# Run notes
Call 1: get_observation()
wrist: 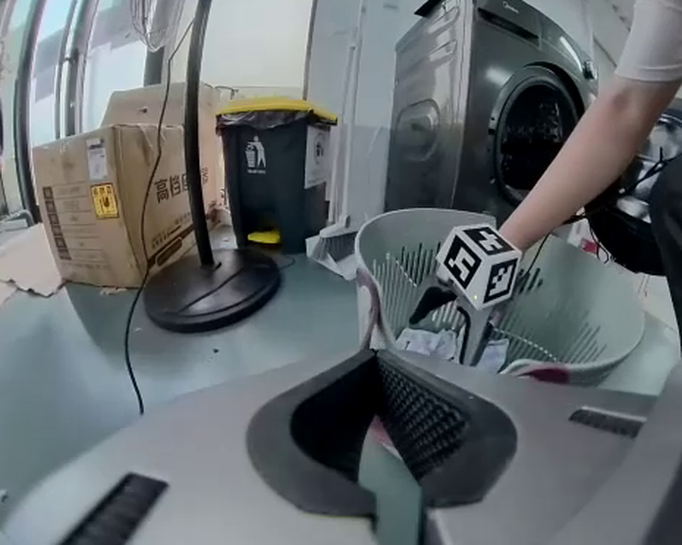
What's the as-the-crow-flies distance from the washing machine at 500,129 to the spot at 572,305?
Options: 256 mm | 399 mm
399 mm
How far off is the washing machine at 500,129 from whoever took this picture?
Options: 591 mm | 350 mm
350 mm
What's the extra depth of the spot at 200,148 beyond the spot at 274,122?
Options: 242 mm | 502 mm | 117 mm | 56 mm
242 mm
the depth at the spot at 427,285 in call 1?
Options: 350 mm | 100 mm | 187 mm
350 mm
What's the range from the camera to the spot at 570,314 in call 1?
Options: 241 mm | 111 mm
241 mm
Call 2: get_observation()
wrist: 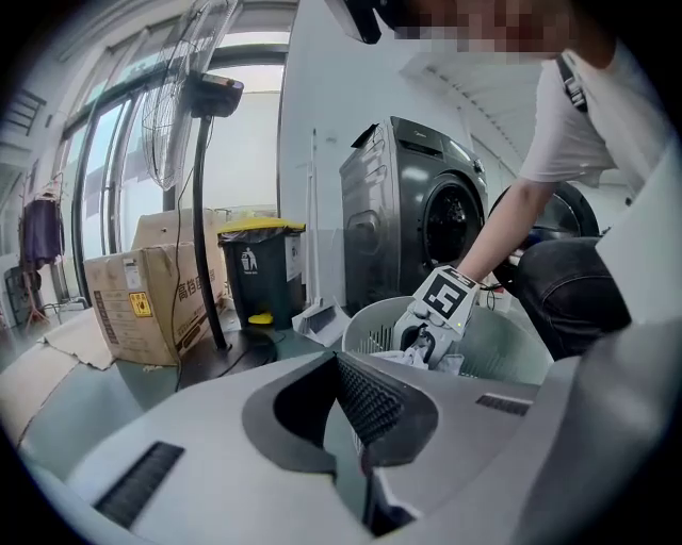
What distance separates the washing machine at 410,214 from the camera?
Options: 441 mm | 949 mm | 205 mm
441 mm
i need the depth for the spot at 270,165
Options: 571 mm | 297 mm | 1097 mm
1097 mm
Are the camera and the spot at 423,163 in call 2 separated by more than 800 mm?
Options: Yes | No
No
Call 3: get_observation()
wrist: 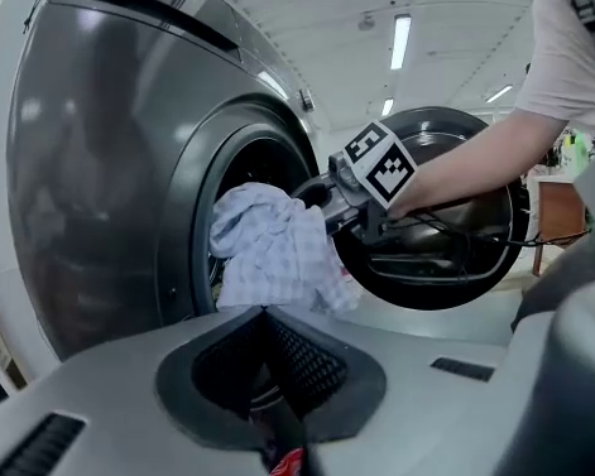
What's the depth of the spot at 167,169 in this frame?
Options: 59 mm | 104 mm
104 mm
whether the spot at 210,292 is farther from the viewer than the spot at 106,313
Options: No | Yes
Yes
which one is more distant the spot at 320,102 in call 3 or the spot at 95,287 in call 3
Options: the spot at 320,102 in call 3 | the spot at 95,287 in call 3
the spot at 320,102 in call 3
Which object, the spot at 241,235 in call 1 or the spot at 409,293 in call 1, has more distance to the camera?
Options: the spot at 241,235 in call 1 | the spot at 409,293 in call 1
the spot at 241,235 in call 1
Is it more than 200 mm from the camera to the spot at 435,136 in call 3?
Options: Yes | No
Yes
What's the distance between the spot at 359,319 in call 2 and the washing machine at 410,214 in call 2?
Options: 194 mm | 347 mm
347 mm
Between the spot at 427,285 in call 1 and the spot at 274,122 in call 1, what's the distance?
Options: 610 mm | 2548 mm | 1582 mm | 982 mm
610 mm
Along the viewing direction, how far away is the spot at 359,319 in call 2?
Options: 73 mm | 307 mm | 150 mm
307 mm
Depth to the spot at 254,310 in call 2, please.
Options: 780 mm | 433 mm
780 mm
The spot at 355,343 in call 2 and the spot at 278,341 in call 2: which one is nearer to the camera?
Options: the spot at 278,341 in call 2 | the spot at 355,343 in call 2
the spot at 355,343 in call 2
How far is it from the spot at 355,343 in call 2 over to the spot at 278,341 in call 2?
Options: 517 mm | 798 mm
517 mm
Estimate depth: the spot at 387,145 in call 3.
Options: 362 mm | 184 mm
184 mm
